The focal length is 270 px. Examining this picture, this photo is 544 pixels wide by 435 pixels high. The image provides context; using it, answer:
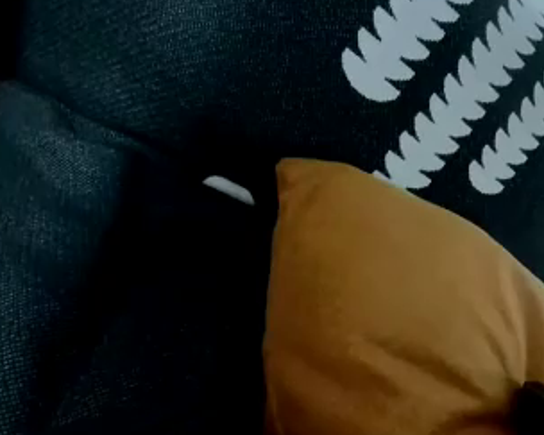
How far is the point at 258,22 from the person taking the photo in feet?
0.523

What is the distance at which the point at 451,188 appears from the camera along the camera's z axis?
0.186m

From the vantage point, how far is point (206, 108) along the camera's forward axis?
185 mm

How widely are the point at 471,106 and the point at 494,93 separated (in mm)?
24

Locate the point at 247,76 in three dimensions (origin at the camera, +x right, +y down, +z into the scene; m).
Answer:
(-0.019, -0.089, 0.174)

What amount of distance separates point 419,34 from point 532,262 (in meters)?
0.275

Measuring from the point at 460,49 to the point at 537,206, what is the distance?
17.7cm

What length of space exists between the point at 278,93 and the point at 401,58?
84 mm

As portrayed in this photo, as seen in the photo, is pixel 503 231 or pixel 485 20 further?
pixel 503 231

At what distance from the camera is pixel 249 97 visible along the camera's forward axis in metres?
0.179

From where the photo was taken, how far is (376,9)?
14.5 cm

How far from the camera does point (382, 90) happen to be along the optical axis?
165 millimetres

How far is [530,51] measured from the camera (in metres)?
0.134

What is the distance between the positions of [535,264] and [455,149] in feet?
0.657

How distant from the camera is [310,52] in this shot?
0.532 ft

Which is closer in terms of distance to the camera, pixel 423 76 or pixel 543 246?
pixel 423 76

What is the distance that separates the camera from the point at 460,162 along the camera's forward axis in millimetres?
176

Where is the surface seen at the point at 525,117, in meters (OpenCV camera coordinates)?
(0.198, -0.097, 0.154)

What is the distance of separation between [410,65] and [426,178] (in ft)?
0.278

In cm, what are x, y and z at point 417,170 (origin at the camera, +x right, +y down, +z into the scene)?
(10.7, -3.9, 18.4)
